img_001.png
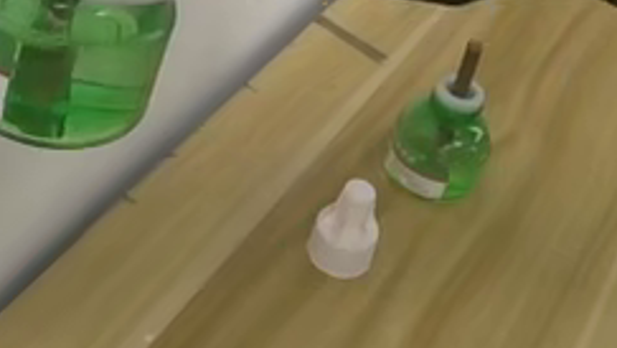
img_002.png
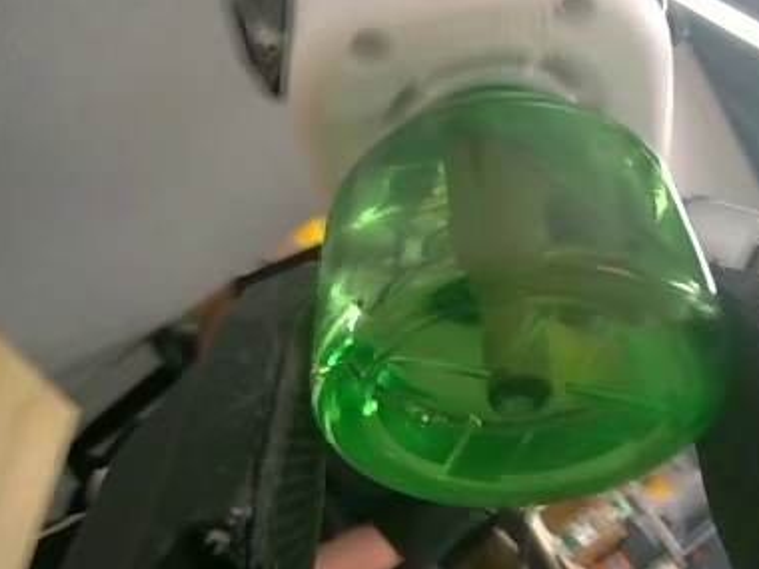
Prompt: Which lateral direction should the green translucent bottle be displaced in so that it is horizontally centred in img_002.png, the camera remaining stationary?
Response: left

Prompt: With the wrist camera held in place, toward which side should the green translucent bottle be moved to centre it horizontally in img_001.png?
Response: right

